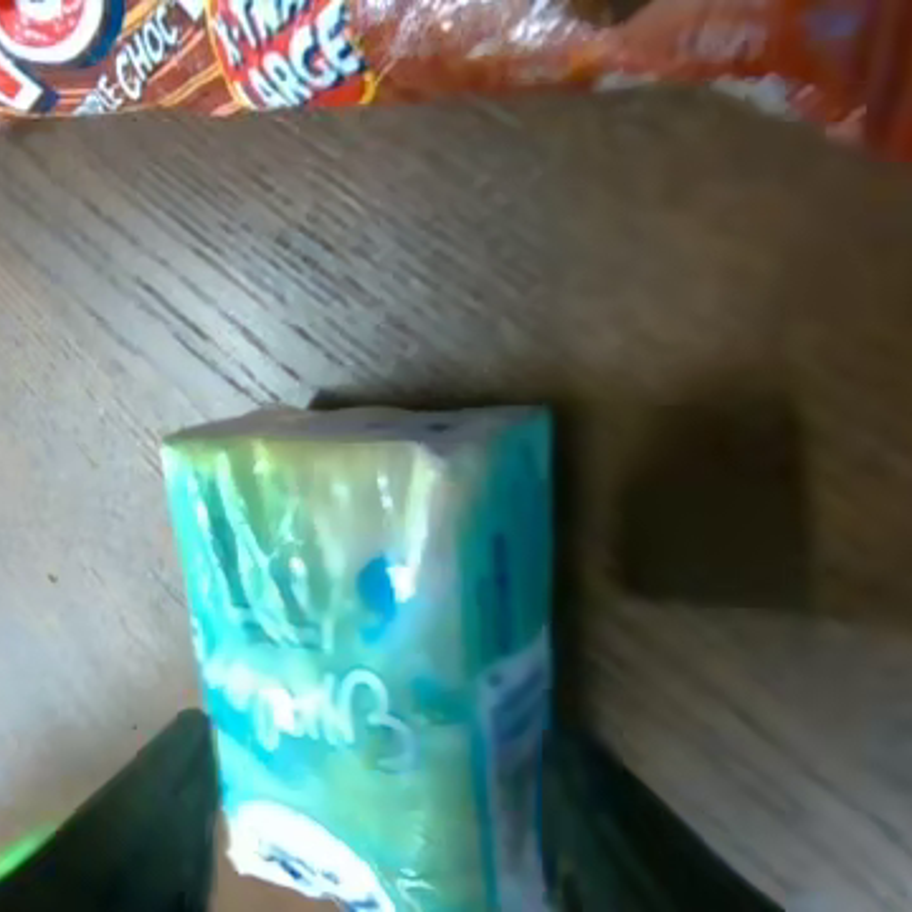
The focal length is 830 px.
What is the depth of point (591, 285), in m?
0.10
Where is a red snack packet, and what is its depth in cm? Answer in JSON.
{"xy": [107, 51], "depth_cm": 12.1}
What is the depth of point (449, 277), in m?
0.11
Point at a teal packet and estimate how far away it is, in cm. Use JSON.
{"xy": [361, 515], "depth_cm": 9.2}
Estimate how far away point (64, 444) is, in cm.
18.9
